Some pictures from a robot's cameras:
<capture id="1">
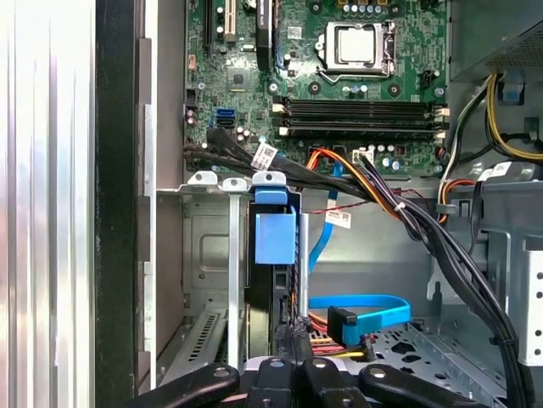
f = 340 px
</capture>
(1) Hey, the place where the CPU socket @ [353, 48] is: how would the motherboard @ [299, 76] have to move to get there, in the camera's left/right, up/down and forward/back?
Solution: right 5.0 centimeters, up 2.4 centimeters, back 0.4 centimeters
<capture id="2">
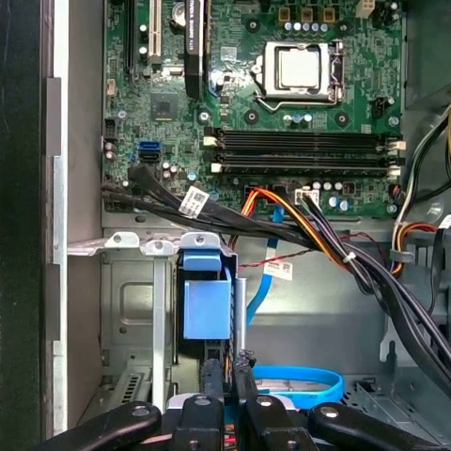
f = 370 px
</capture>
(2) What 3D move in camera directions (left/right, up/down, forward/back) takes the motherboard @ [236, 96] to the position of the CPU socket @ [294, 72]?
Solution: right 4.7 centimeters, up 1.8 centimeters, back 0.4 centimeters
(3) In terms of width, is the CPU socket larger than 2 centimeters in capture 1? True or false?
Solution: true
